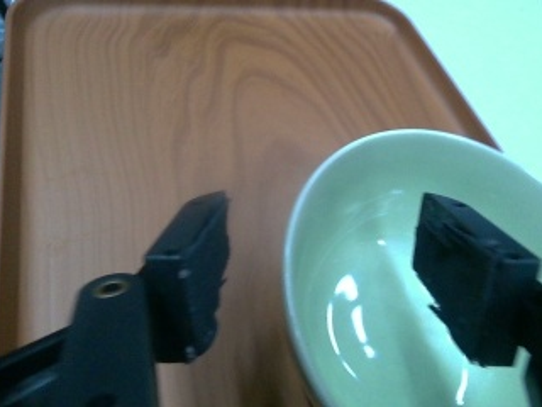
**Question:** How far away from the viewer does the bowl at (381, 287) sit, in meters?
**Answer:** ~0.161 meters

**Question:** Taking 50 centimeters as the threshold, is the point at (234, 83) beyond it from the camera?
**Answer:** no

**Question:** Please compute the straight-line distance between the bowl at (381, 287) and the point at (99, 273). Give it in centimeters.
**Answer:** ~12.0 centimeters

